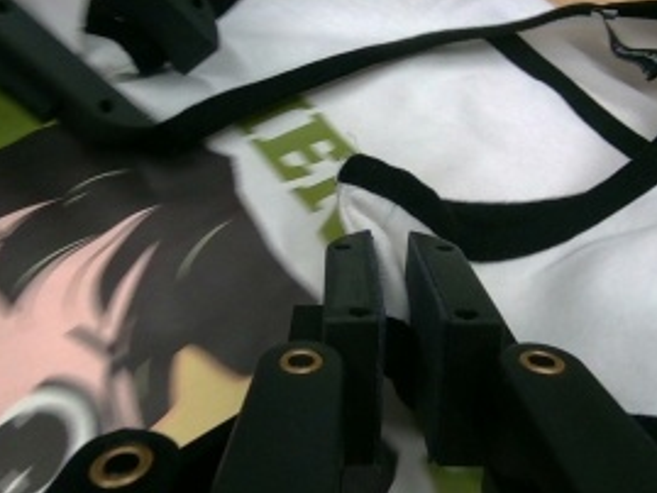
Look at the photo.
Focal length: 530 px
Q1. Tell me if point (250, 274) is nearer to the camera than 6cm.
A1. no

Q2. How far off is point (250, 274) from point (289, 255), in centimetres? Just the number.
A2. 1.1

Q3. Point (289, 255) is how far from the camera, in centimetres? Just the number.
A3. 12.4

